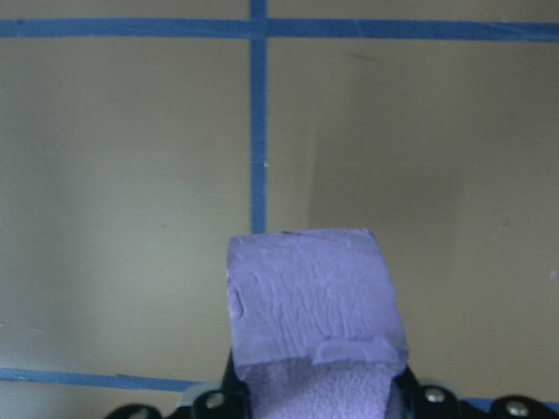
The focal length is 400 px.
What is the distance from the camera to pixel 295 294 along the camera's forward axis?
123mm

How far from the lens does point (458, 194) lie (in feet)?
0.782

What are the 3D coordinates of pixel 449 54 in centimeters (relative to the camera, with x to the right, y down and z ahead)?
(9.0, -8.4, 21.8)

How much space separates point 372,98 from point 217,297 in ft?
0.518

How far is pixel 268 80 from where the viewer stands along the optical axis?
22.7cm

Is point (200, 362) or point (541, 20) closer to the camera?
point (541, 20)

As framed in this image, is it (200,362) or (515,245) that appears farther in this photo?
(200,362)

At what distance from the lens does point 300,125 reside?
0.233 meters

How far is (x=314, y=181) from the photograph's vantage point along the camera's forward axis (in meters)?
0.241

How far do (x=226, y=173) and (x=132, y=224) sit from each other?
7.0 cm

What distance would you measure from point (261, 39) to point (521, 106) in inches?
5.83

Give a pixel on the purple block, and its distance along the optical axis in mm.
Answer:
(314, 301), 122 mm

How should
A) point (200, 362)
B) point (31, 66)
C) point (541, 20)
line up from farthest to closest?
point (200, 362)
point (31, 66)
point (541, 20)

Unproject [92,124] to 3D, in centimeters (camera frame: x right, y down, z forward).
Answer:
(-11.3, -5.0, 24.0)

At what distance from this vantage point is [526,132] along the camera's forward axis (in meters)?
0.226

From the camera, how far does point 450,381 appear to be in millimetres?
273

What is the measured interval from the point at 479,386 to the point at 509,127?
6.81 inches

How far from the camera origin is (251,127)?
235 millimetres
